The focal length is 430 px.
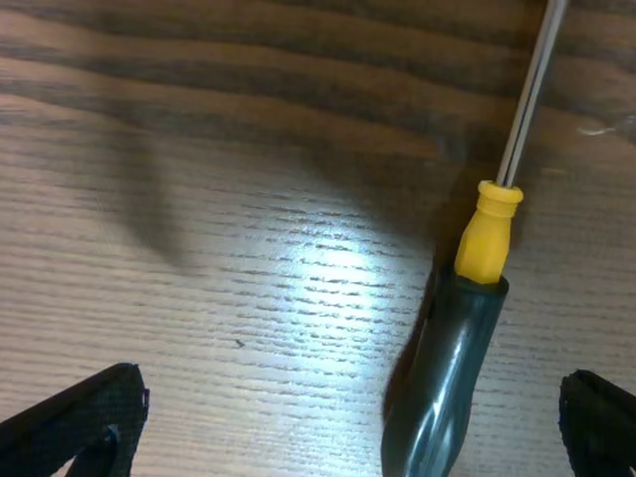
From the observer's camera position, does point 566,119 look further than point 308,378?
No

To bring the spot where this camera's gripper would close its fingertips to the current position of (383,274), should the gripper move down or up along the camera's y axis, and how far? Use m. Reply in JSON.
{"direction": "up", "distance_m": 0.024}

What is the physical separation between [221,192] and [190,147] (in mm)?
14

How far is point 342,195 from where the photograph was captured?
0.113 metres

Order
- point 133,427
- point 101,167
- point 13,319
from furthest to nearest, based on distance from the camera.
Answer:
point 13,319 > point 101,167 > point 133,427

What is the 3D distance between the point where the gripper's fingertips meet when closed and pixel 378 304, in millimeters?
34

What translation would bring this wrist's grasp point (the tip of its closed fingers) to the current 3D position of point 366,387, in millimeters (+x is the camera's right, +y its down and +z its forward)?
(8, 14, 41)

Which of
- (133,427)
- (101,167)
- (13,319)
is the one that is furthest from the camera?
(13,319)

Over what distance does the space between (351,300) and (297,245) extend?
0.023 meters

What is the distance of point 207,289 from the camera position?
128 millimetres

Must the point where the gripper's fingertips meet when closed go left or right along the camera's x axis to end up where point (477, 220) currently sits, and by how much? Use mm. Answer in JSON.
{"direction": "right", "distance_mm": 31}

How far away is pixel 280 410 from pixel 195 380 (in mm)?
29

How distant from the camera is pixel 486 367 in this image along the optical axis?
0.423ft

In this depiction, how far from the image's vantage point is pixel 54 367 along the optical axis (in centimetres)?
14.4

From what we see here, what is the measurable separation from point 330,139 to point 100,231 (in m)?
0.069

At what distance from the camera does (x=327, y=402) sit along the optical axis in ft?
0.458

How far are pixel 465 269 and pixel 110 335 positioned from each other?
0.108m

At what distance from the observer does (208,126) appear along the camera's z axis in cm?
10.9

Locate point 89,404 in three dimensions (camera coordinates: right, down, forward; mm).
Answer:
(-41, 30, 80)

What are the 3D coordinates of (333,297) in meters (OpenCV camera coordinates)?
(0.005, 0.017, 0.124)

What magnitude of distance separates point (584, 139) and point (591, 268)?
37mm

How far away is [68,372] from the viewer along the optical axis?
14.5 centimetres

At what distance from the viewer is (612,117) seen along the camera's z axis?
98mm

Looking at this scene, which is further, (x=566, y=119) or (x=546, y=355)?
(x=546, y=355)

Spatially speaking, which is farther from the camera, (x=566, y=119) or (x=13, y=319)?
(x=13, y=319)

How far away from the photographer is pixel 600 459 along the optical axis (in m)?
0.078

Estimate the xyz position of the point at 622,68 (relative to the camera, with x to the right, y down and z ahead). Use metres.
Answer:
(0.071, -0.040, 0.094)
